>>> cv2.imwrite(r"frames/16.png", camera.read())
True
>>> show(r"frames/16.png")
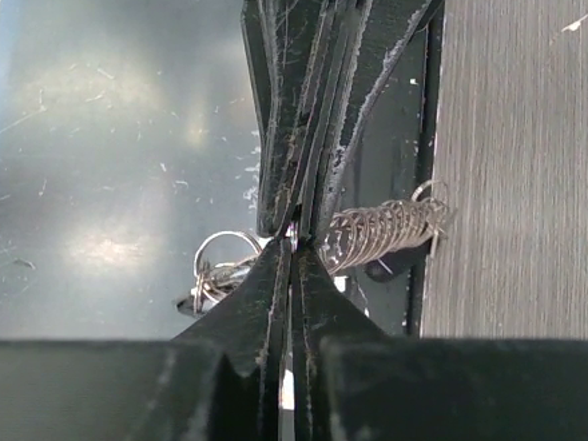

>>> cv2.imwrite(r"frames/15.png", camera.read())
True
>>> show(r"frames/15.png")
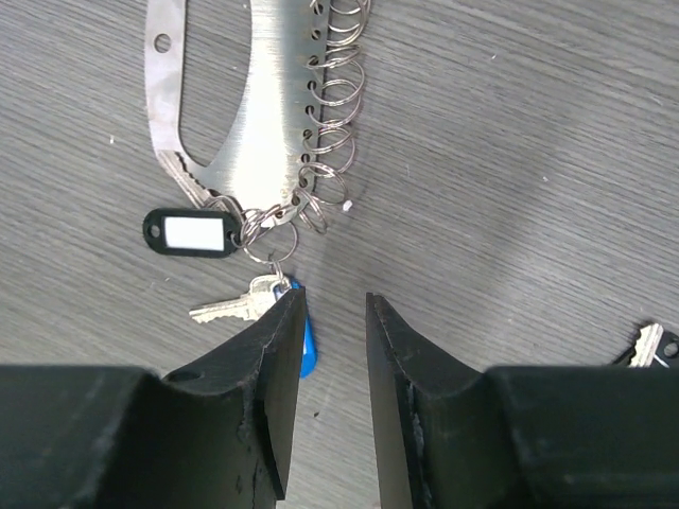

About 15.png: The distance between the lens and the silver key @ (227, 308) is 19.1 cm.
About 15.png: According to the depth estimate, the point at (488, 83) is 16.7 cm from the camera.
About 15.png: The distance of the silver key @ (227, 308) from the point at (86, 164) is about 9.5 cm.
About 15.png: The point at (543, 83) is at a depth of 16.4 cm.
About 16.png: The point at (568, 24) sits 39.5 cm from the camera.
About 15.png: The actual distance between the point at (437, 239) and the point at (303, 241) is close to 5.8 cm.
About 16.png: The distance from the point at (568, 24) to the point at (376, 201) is 20.3 cm.
